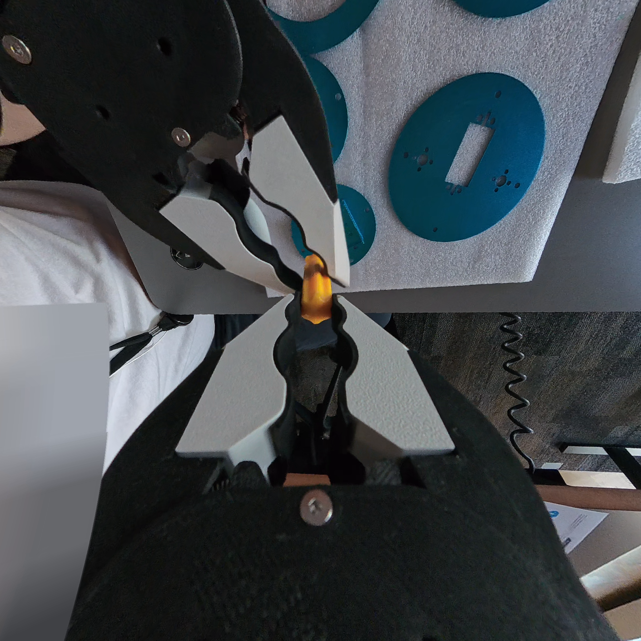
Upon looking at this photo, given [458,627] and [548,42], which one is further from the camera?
[548,42]

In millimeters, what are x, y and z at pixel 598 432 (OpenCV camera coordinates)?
(1547, 623, 1495)

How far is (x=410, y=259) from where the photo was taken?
0.276 m

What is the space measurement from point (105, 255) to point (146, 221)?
0.759ft

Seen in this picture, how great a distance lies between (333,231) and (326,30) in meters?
0.161

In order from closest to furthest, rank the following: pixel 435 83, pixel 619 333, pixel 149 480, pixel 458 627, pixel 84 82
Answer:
pixel 458 627
pixel 149 480
pixel 84 82
pixel 435 83
pixel 619 333

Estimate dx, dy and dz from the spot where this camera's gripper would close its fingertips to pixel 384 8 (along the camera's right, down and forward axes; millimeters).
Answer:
(44, -193, 25)

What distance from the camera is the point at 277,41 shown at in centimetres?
8.3

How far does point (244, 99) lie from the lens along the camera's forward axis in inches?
3.68

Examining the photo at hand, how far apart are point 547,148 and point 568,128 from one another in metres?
0.017

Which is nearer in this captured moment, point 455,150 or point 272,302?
point 455,150

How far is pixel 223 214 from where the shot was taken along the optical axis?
0.124 meters

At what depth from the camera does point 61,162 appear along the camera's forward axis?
0.357 meters

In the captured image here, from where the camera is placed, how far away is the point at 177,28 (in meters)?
0.076

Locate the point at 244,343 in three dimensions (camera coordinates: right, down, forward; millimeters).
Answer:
(-28, 8, 99)

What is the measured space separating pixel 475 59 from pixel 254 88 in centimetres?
19.5

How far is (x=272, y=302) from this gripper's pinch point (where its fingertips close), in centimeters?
17.3

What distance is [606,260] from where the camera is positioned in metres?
0.268

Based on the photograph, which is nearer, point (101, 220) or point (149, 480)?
point (149, 480)

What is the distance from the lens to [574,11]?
17.4 centimetres

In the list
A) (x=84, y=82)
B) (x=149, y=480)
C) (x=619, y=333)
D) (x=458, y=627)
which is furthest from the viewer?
(x=619, y=333)

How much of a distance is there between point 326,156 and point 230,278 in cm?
22.0

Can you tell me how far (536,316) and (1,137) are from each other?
4.771 ft

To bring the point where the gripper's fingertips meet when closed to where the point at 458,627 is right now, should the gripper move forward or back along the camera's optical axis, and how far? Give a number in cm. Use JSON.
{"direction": "back", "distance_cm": 11.6}

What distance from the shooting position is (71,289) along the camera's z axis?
0.265 metres

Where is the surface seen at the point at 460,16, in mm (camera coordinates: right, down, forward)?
(92, -201, 178)

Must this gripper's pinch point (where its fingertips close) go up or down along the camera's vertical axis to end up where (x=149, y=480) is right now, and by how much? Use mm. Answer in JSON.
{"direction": "down", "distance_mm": 48}
